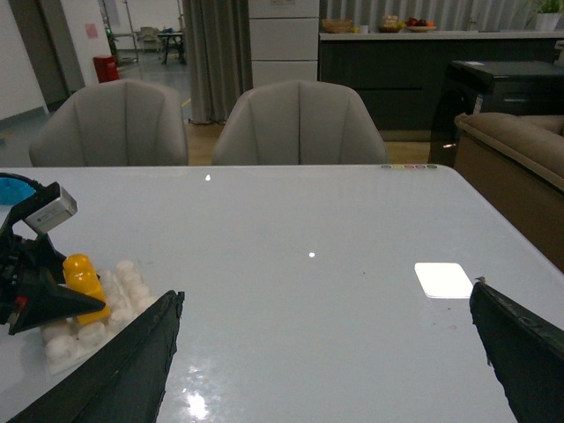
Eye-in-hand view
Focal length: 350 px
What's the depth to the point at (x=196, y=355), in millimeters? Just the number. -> 399
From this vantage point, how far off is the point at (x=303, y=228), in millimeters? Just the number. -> 640
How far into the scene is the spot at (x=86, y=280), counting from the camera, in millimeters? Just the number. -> 385
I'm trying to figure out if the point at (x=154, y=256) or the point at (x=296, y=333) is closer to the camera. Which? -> point at (x=296, y=333)
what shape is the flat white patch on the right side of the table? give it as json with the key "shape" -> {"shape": "square"}
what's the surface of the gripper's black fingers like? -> ridged, with fine parallel lines
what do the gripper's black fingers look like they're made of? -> black plastic or rubber
